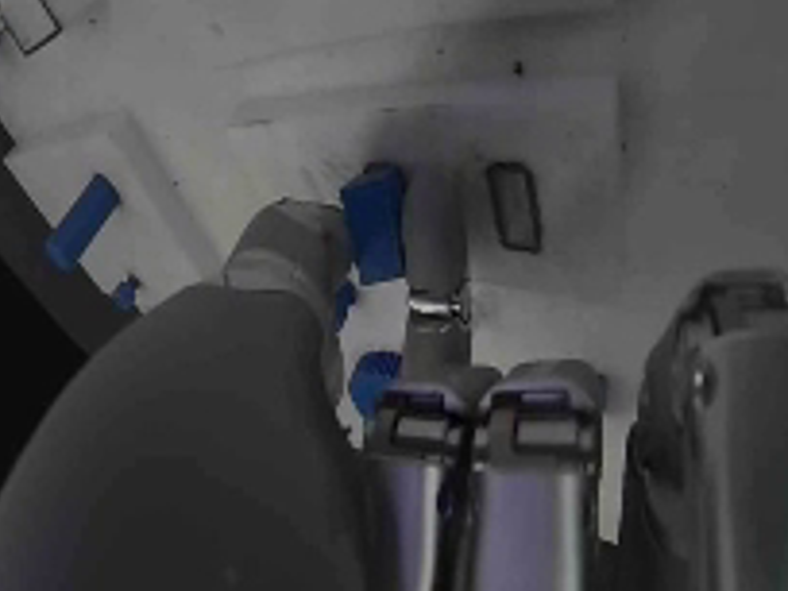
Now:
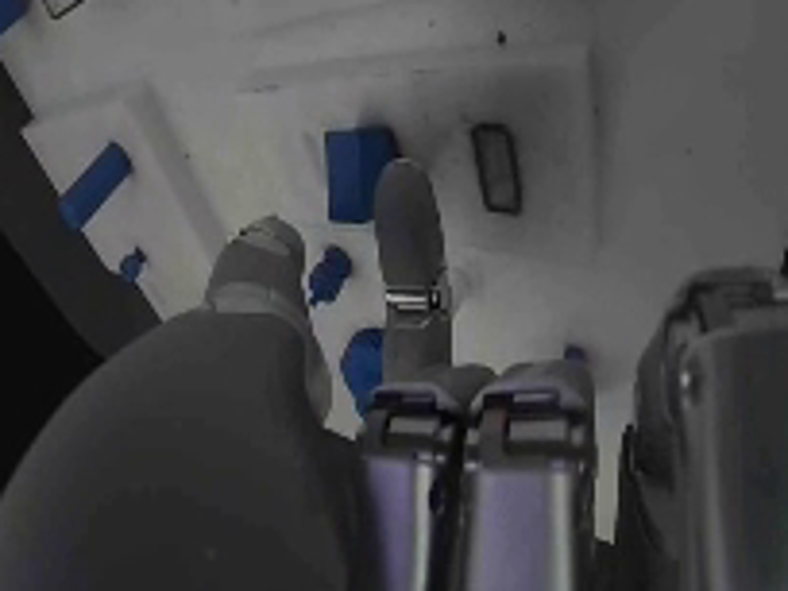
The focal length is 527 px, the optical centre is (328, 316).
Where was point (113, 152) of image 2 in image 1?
[100, 185]
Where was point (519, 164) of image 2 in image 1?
[539, 201]
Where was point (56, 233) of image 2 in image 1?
[48, 267]
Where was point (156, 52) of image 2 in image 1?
[137, 81]
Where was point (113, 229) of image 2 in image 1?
[107, 259]
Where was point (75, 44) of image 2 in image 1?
[51, 73]
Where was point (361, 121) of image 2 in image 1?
[364, 157]
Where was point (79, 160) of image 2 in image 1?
[66, 194]
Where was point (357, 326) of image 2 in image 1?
[363, 349]
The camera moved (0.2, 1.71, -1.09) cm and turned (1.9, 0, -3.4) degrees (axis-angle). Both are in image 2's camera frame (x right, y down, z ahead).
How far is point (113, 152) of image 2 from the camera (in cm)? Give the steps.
Match in image 1: (100, 185)
Lens distortion: too large to triangulate
Depth by eye ≈ 23.5 cm
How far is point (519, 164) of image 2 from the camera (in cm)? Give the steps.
Match in image 1: (539, 201)
Lens distortion: too large to triangulate
Depth by eye ≈ 13.0 cm
